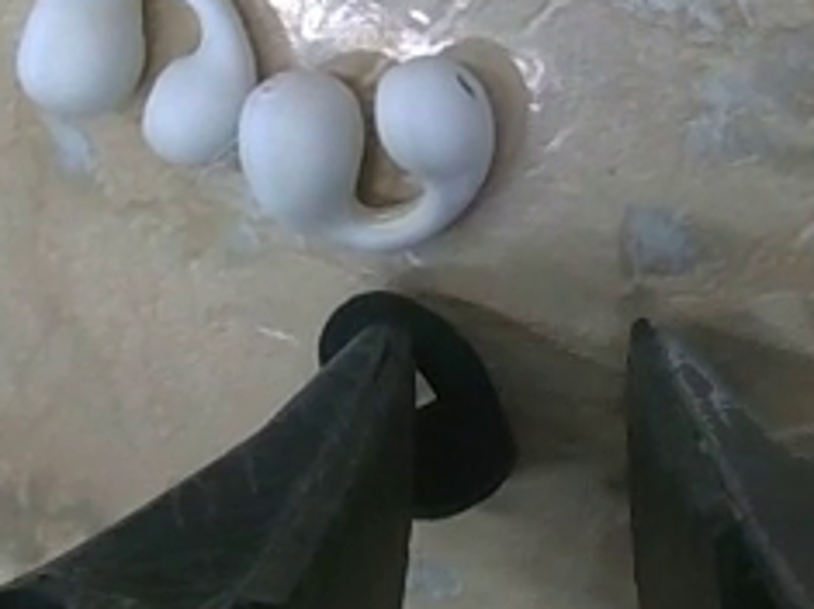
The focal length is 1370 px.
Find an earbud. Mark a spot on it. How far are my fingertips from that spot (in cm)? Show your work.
Where the fingertips would meet: pixel (513, 354), depth: about 14.9 cm
Earbud: pixel (303, 136), depth: about 14.5 cm
Forward = object depth - fingertip depth = 14.5 - 14.9 = -0.4 cm
Right of the fingertips: about -2.2 cm
Down from the fingertips: about -2.4 cm
Total distance = sqrt(forward^2 + right^2 + down^2) = sqrt((-0.4)^2 + (-2.2)^2 + (-2.4)^2) = 3.3 cm
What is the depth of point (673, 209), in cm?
14.8
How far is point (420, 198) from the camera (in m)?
0.151
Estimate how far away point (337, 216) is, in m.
0.152
